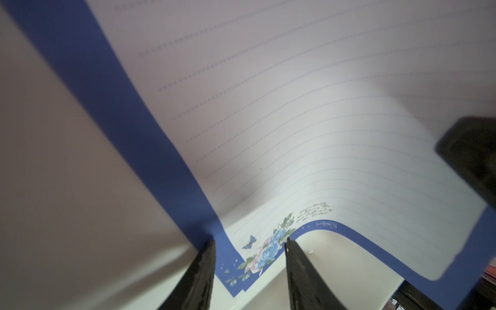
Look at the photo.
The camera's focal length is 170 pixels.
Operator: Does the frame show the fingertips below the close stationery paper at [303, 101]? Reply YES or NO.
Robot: YES
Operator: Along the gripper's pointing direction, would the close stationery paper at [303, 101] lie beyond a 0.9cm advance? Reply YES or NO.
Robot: YES
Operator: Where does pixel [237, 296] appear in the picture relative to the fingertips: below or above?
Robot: below
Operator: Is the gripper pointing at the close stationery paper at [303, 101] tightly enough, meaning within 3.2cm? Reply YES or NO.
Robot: NO
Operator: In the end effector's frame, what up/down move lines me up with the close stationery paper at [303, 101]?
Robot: up by 7.2cm
